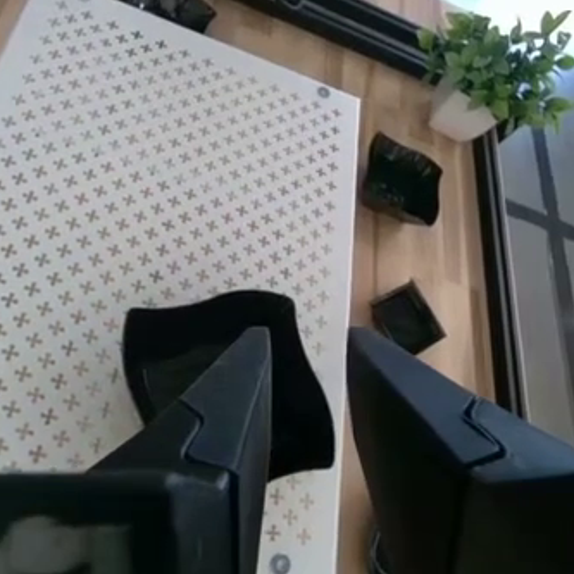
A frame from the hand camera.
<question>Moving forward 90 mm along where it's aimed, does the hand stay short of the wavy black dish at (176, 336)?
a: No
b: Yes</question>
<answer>b</answer>
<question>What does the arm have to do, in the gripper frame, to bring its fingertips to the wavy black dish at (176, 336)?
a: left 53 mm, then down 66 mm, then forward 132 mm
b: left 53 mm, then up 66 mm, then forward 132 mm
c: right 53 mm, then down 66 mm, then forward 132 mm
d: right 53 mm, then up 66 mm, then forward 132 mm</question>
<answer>a</answer>
